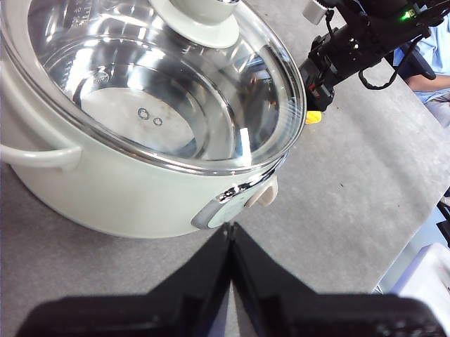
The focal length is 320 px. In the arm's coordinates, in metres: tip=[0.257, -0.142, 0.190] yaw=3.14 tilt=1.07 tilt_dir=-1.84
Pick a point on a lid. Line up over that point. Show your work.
Lid: at (177, 103)
Spot straight below the gripper: (132, 323)
Offset right in the picture ≈ 0.001 m
Offset up in the picture ≈ 0.224 m
Picture right, in the arm's axes = (cos(yaw), sin(yaw)) = (cos(3.14), sin(3.14)) = (-1.000, 0.002)
Picture up, in the arm's axes = (-sin(yaw), cos(yaw)) = (-0.002, -1.000)
Move = offset right * picture right + offset up * picture up = 0.001 * (-1.000, 0.002) + 0.224 * (-0.002, -1.000) = (-0.001, -0.224) m
Target = tip + move = (0.257, -0.142) + (-0.001, -0.224) = (0.256, -0.366) m
Distance to move = sqrt((-0.001)^2 + (-0.224)^2) = 0.224 m
Lined up before moving (within 0.02 m)? 0.224 >= 0.02, so no
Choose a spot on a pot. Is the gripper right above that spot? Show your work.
Pot: at (149, 128)
Spot straight below the gripper: (132, 323)
Offset right in the picture ≈ -0.023 m (measured parallel to the ground, though from here the point appears right of the landing spot)
Offset up in the picture ≈ 0.185 m
Picture right, in the arm's axes = (cos(yaw), sin(yaw)) = (cos(3.14), sin(3.14)) = (-1.000, 0.002)
Picture up, in the arm's axes = (-sin(yaw), cos(yaw)) = (-0.002, -1.000)
Move = offset right * picture right + offset up * picture up = -0.023 * (-1.000, 0.002) + 0.185 * (-0.002, -1.000) = (0.023, -0.185) m
Target = tip + move = (0.257, -0.142) + (0.023, -0.185) = (0.280, -0.327) m
Distance to move = sqrt(0.023^2 + (-0.185)^2) = 0.186 m
Lined up (within 0.02 m)? 0.186 >= 0.02, so no
